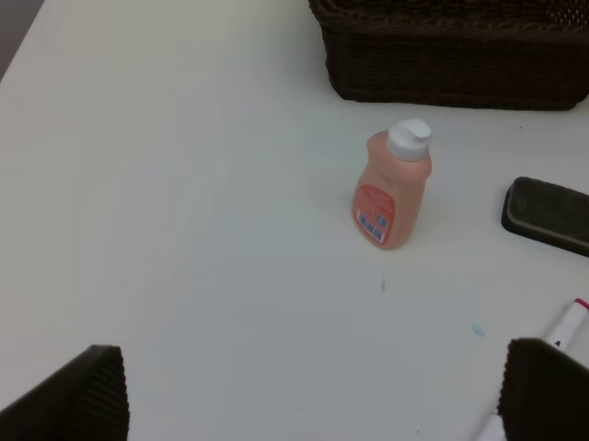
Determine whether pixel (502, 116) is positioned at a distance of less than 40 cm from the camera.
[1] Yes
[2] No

2

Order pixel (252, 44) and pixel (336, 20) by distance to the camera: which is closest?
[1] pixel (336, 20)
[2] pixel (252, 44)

1

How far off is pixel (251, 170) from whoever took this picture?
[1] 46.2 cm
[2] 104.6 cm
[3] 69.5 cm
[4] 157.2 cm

1

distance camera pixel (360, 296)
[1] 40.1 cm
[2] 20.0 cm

1

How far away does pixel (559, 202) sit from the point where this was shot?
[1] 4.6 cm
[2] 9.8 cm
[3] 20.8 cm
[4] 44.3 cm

4

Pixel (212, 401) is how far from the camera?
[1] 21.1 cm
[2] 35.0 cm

2

